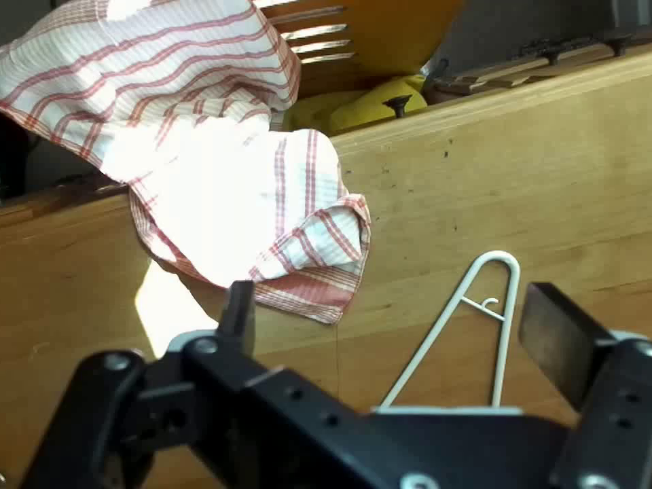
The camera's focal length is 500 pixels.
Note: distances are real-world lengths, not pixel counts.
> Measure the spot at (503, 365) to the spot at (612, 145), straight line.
The distance is about 0.226 m.
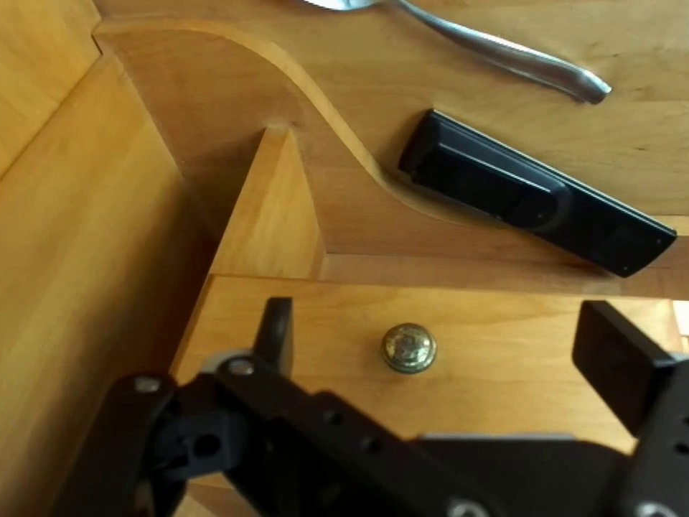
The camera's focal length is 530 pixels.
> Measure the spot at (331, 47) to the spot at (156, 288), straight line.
The distance is about 0.207 m.
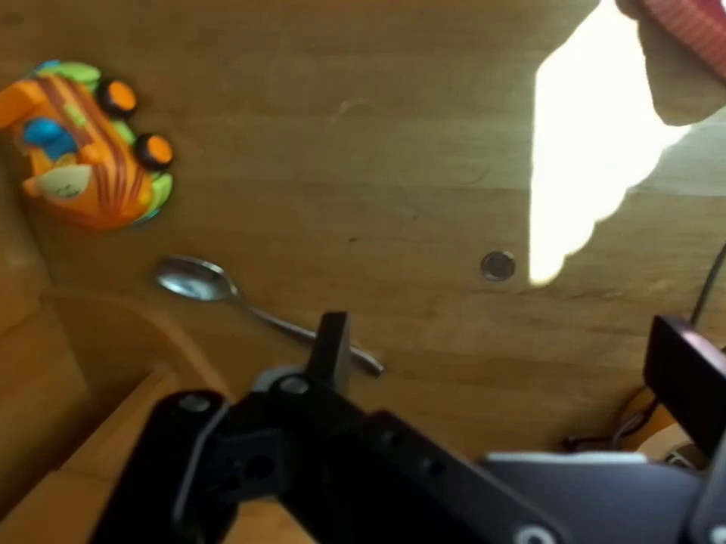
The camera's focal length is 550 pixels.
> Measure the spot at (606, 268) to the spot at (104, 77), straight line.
The distance is about 0.388 m.
